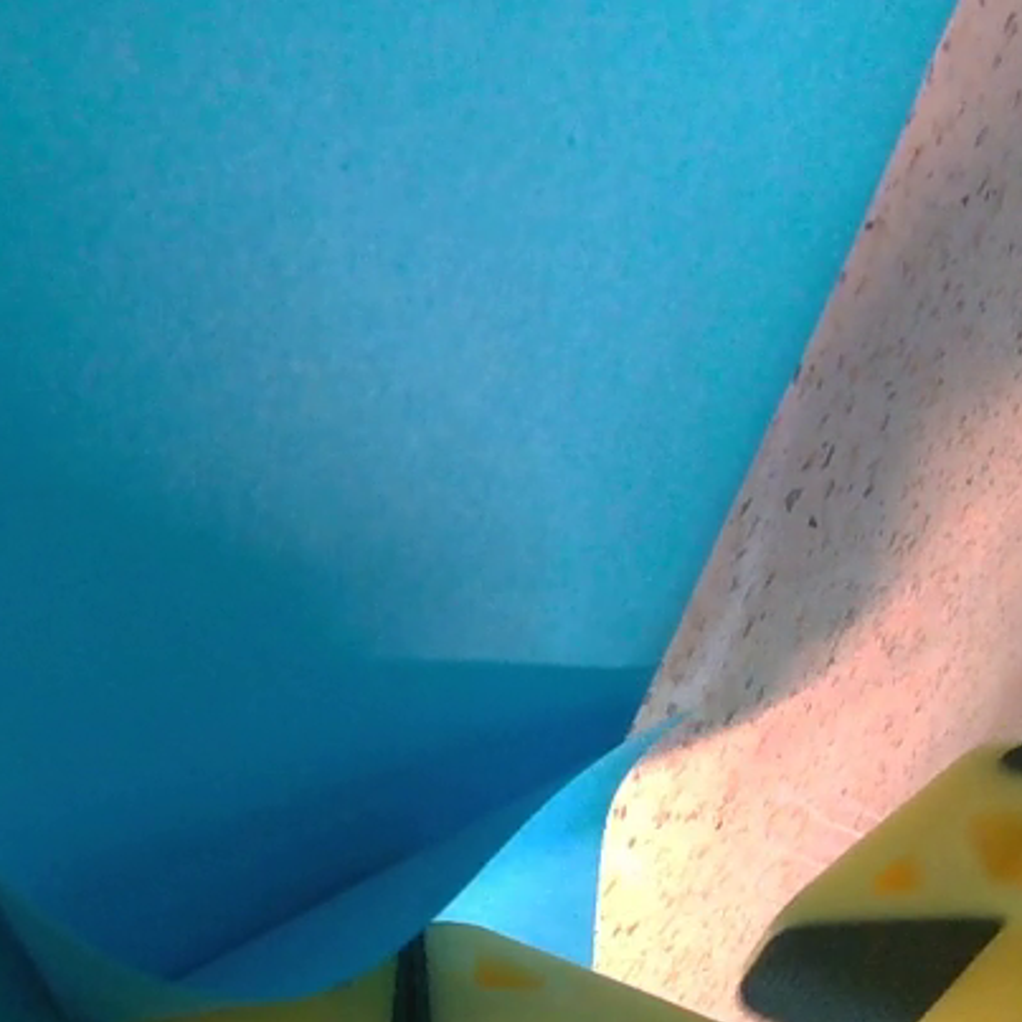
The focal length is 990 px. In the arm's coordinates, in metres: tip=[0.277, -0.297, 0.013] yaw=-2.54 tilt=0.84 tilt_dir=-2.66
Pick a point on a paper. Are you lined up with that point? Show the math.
Paper: pixel (297, 455)
Going straight down, the gripper lands at: (385, 947)
Error right in the image ≈ -0.007 m
Error up in the image ≈ 0.053 m
Image right, in the arm's axes = (cos(yaw), sin(yaw)) = (cos(-2.54), sin(-2.54)) = (-0.824, -0.566)
Image up, in the arm's axes = (-sin(yaw), cos(yaw)) = (0.566, -0.824)
Move = error right × image right + error up × image up = -0.007 × (-0.824, -0.566) + 0.053 × (0.566, -0.824) = (0.036, -0.040) m
Target = tip + move = (0.277, -0.297) + (0.036, -0.040) = (0.313, -0.337) m
Distance to move = √(0.036² + (-0.040)²) = 0.054 m
Lined up (within 0.02 m)? 0.054 ≥ 0.02, so no
